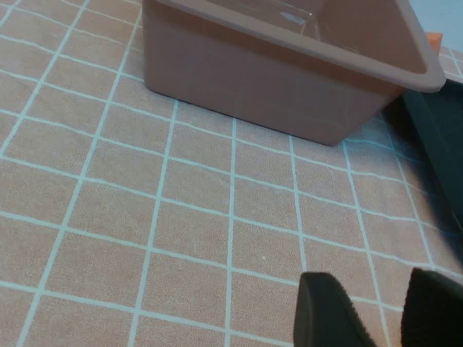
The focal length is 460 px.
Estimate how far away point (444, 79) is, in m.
0.312
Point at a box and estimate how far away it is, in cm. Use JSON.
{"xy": [272, 88], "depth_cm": 32.9}
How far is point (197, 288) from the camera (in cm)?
25.0
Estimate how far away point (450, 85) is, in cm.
50.5
